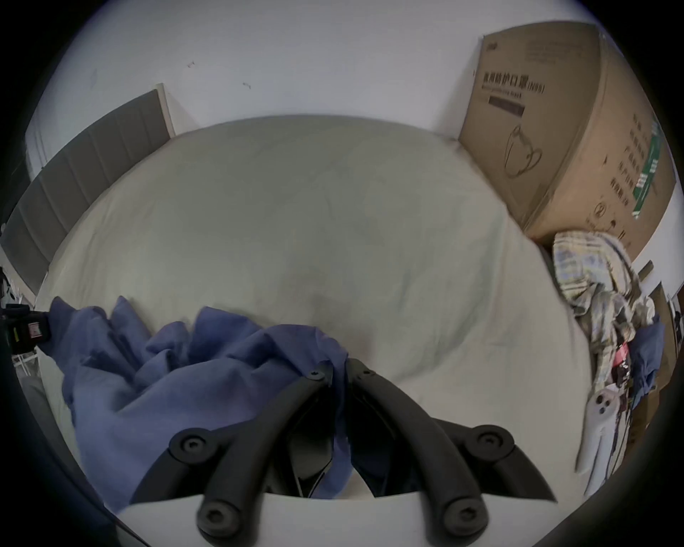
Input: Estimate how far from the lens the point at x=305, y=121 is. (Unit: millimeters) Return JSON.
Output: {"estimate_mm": 553}
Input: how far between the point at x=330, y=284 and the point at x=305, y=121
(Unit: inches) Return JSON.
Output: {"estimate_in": 25.5}
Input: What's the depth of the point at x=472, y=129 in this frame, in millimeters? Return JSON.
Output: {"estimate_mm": 487}
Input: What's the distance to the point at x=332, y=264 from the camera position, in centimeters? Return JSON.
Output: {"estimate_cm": 20.1}
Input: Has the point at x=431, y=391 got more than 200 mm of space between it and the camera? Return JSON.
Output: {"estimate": false}
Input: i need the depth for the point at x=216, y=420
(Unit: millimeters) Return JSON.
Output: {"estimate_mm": 90}
